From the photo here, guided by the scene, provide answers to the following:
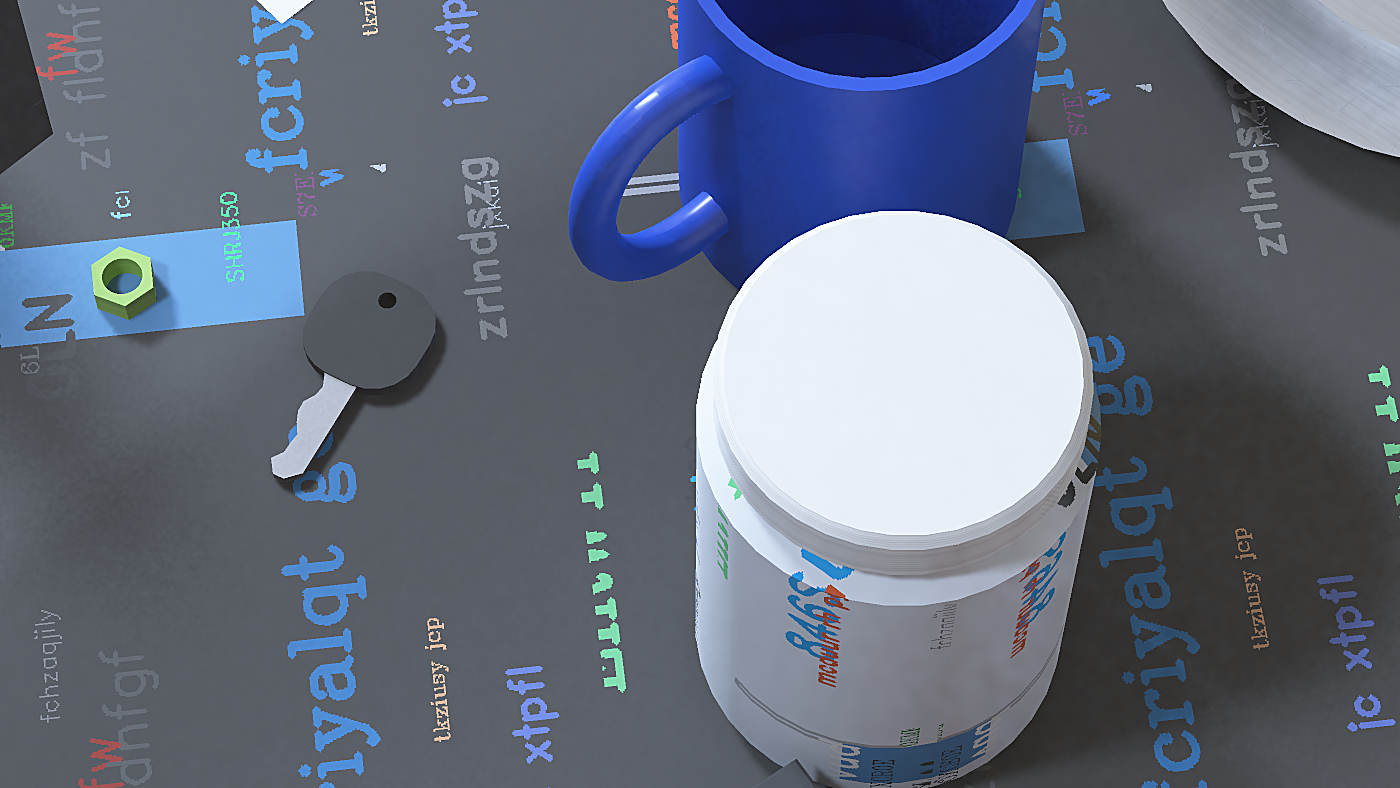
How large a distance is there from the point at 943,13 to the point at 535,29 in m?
0.094

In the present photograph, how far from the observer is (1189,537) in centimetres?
87.8

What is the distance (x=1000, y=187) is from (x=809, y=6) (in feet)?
0.227

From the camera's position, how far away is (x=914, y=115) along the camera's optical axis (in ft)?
2.699

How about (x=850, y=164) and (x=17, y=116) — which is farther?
(x=850, y=164)

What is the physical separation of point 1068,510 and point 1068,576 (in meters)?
0.035

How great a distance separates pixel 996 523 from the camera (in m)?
0.748

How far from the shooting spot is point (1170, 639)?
868 millimetres

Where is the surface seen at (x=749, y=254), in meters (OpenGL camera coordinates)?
(0.011, 0.030, -0.887)

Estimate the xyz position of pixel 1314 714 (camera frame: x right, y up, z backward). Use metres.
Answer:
(0.127, -0.066, -0.860)

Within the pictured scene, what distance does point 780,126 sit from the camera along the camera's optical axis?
0.832m

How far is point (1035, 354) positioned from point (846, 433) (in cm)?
3.9

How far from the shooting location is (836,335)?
76.3 centimetres

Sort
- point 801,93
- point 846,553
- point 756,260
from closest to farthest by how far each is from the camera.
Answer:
point 846,553 < point 801,93 < point 756,260

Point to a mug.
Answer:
(816, 128)

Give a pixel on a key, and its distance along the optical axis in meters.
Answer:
(356,355), 0.894 meters

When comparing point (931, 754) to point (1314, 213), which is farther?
point (1314, 213)

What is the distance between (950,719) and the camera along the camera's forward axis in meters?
0.816

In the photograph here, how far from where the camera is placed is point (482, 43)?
93.3 cm
